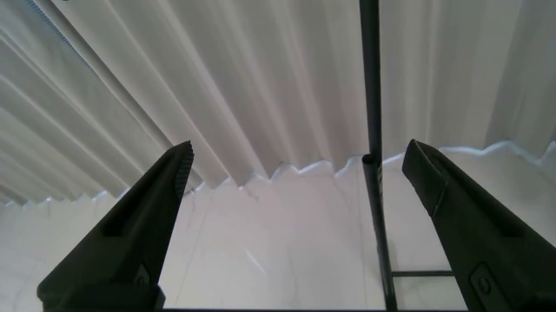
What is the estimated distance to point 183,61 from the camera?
1.084m

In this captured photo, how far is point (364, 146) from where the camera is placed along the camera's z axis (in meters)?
1.359

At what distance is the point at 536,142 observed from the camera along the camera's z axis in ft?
3.715

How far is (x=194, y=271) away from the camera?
4.286ft

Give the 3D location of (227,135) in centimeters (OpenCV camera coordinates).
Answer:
(-23.2, -10.5, 135.1)

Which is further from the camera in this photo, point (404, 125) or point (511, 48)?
point (404, 125)

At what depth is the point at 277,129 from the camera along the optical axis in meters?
1.340

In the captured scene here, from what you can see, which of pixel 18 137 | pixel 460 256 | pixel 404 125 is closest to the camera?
pixel 460 256

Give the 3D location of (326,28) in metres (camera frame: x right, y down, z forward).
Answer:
(0.173, -0.447, 0.970)

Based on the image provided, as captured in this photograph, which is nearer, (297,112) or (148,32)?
(148,32)

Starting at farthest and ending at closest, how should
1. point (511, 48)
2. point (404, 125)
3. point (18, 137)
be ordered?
point (18, 137), point (404, 125), point (511, 48)

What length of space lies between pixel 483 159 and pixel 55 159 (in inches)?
88.50

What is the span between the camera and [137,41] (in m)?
1.003

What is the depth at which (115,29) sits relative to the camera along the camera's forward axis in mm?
992

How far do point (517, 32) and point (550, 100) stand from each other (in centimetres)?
32.0

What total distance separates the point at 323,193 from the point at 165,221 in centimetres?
124.1

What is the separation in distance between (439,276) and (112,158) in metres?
1.621

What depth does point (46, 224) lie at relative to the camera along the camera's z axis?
1.862m

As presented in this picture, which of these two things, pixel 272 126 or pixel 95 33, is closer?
pixel 95 33

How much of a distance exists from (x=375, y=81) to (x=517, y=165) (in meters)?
1.221

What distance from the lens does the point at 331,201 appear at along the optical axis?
133.7cm

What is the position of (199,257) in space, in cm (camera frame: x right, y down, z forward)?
(-36.5, 48.0, 134.8)

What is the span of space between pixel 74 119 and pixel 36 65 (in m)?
0.316
